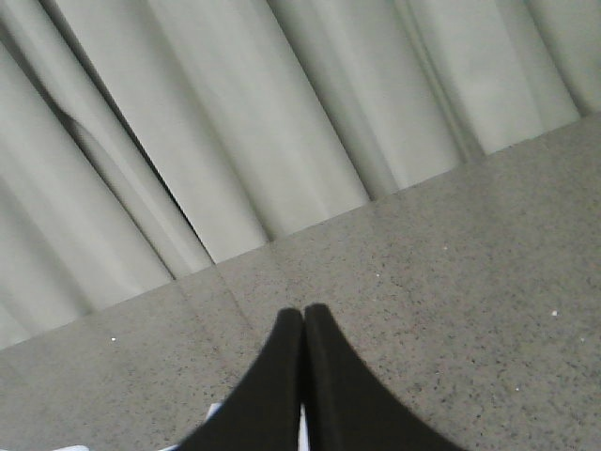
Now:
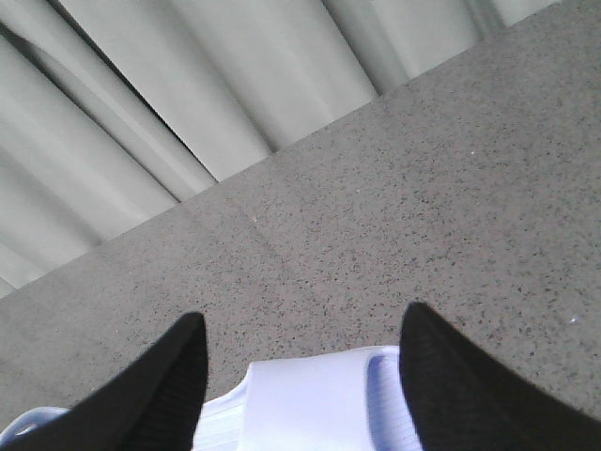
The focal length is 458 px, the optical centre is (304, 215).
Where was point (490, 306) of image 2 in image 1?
[445, 375]
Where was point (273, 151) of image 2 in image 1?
[271, 240]
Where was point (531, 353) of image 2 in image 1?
[478, 416]
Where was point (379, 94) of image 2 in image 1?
[371, 199]
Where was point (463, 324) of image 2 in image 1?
[419, 390]
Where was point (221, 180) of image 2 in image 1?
[218, 262]
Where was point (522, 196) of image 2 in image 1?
[484, 284]
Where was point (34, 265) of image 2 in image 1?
[21, 327]
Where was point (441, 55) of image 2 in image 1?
[428, 172]
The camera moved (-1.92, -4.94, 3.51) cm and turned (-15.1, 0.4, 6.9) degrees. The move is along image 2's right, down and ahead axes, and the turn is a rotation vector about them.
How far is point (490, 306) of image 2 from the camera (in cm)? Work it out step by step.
Match in image 1: (445, 375)
Lens distortion: small
With the camera's turn undone = (445, 375) rotated by (15.1, -0.4, -6.9) degrees = (445, 232)
Shift in y = 232 - 306 = -74 px
Pixels from centre = 232 - 215 = 17 px
Depth = (focal length * move down - pixels from centre * move ahead) / shift = (458 * (-4.94) - 17 * 3.51) / (-74) = (-2262.52 - 59.67) / (-74) = -2322.19 / (-74) = 31.4 cm
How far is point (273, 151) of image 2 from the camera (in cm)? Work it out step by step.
Match in image 1: (271, 240)
Lens distortion: small
With the camera's turn undone = (271, 240) rotated by (15.1, -0.4, -6.9) degrees = (263, 122)
Shift in y = 122 - 151 = -29 px
Pixels from centre = 122 - 215 = -93 px
Depth = (focal length * move down - pixels from centre * move ahead) / shift = (458 * (-4.94) - (-93) * 3.51) / (-29) = (-2262.52 - (-326.43)) / (-29) = -1936.09 / (-29) = 66.8 cm
